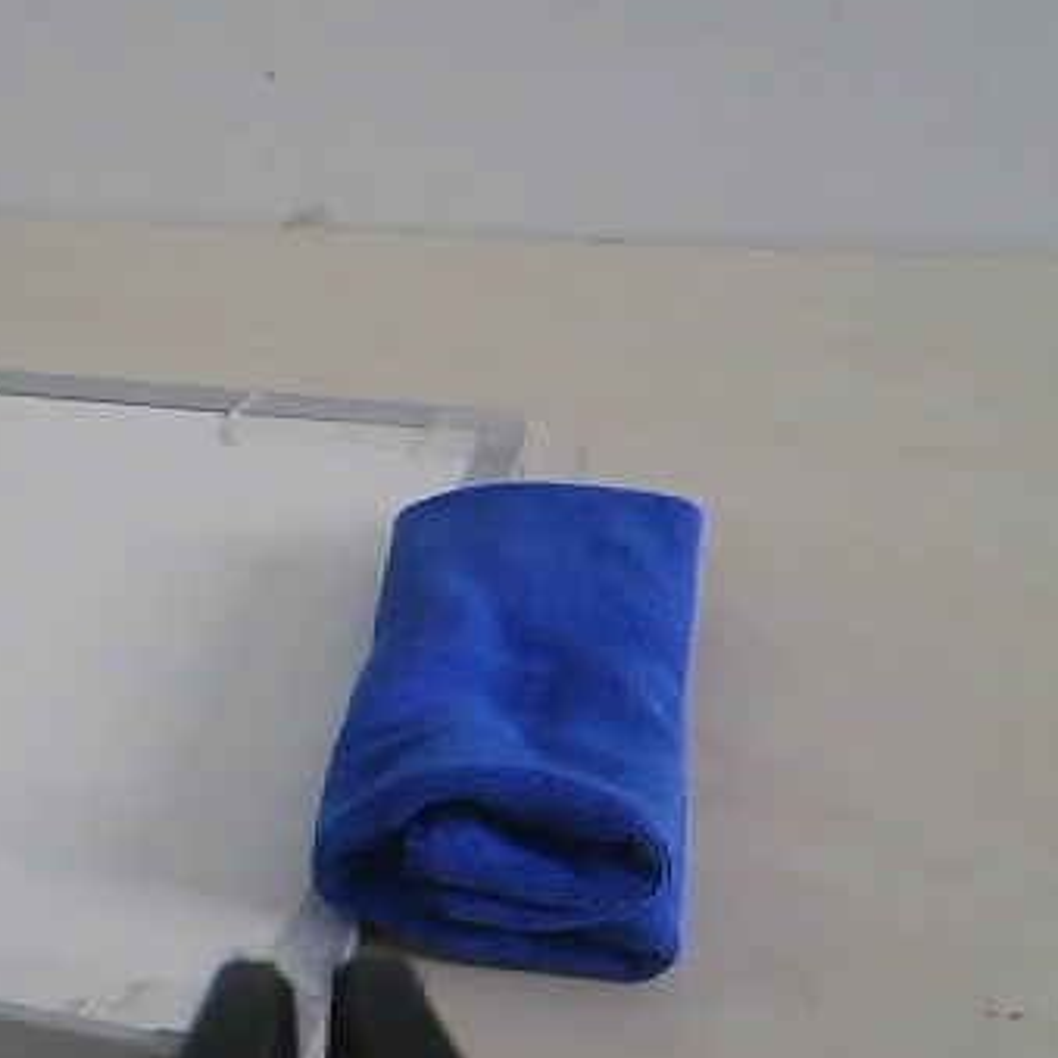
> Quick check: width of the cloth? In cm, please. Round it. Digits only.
8
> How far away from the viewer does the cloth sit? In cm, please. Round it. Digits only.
33
